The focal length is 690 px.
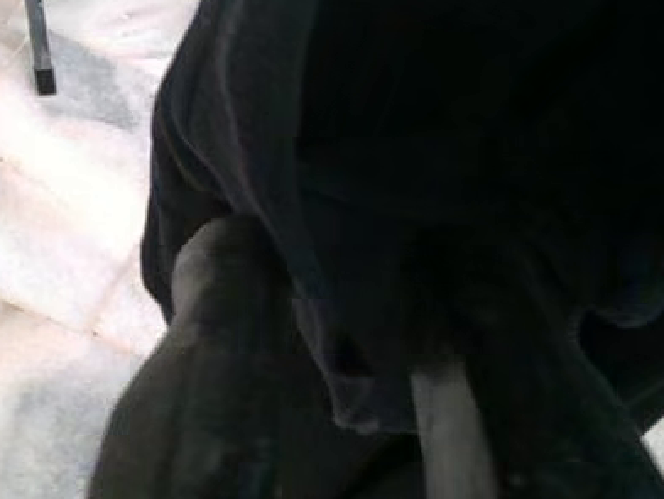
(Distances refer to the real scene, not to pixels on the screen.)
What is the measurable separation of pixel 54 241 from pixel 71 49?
0.898 ft

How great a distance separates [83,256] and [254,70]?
0.737 metres

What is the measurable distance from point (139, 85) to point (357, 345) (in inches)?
32.86

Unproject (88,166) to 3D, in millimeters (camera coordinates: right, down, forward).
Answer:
(-288, -98, 795)

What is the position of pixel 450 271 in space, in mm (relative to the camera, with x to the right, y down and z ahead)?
(14, 3, 81)

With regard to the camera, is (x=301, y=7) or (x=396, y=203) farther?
(x=396, y=203)

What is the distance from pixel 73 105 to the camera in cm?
82.4

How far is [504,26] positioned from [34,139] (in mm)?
801

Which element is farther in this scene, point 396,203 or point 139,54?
point 139,54

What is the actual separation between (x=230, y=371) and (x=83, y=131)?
82.0 cm

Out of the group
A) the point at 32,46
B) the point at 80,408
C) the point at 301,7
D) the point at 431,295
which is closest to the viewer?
the point at 301,7

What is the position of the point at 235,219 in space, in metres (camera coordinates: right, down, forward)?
(-0.012, -0.004, 0.086)

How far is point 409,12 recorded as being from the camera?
88 mm

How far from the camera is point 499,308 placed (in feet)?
0.237

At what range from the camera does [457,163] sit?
0.097 metres

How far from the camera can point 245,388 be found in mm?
62

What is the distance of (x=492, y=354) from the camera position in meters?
0.068

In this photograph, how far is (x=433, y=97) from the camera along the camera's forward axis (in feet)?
0.314

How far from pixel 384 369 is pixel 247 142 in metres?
0.045

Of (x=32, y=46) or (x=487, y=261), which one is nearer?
(x=487, y=261)

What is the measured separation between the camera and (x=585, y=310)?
0.095 m

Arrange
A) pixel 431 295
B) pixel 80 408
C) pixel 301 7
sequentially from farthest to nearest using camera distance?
pixel 80 408
pixel 431 295
pixel 301 7

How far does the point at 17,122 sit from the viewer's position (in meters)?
0.794
